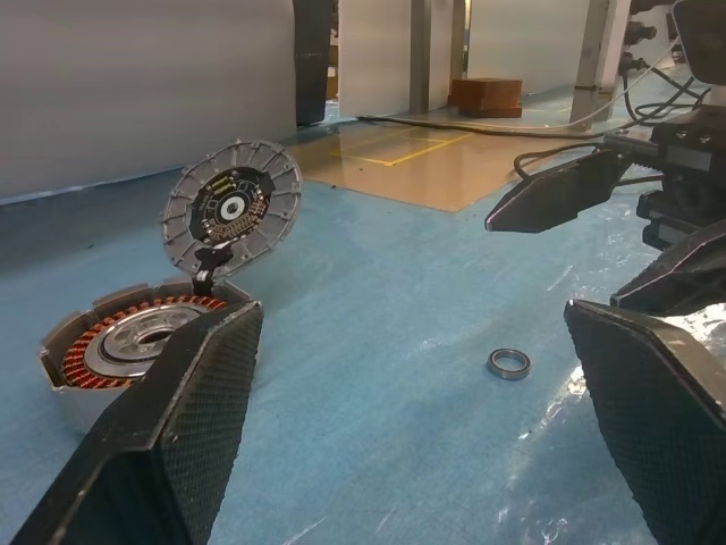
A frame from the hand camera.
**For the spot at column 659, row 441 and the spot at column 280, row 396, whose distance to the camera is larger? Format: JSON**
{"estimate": "spot at column 280, row 396"}

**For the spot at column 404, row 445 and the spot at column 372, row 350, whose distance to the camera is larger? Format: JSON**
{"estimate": "spot at column 372, row 350"}

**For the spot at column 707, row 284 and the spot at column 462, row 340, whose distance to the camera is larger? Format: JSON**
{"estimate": "spot at column 462, row 340"}

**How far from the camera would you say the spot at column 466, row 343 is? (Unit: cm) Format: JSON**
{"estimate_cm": 23.1}

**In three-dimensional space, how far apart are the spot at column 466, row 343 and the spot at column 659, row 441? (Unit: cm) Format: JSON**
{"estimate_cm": 16.3}

